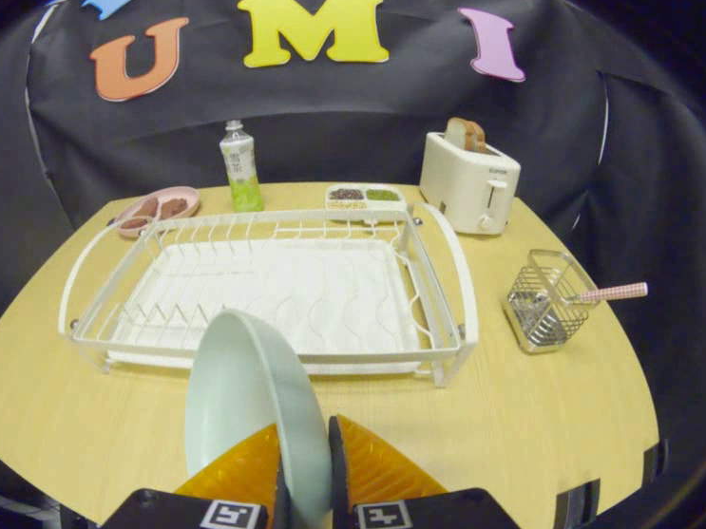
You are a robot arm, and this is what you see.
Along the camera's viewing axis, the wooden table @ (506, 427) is 24.4 centimeters out.
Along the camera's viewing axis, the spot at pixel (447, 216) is 55.1 centimeters out.
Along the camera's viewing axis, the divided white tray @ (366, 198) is 63.4 centimeters out.
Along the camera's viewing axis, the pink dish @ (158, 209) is 59.1 centimeters out.
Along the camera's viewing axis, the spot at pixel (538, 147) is 71.2 centimeters out.
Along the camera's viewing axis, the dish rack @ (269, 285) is 39.6 centimeters out.
